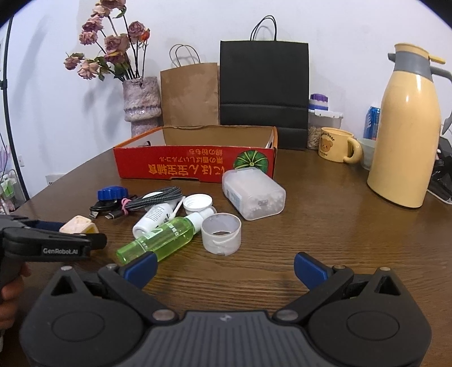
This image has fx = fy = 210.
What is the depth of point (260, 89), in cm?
52.3
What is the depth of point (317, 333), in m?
0.04
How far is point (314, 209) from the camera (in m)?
0.30
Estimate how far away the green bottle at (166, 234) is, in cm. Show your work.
Physical span: about 3.2 cm
Edges: (160, 224), (175, 250)
Span in the image = sqrt((175 - 160)^2 + (250 - 224)^2) = 30 px
Depth = focal length * physical span / span in the image = 210 * 3.2 / 30 = 22.4 cm
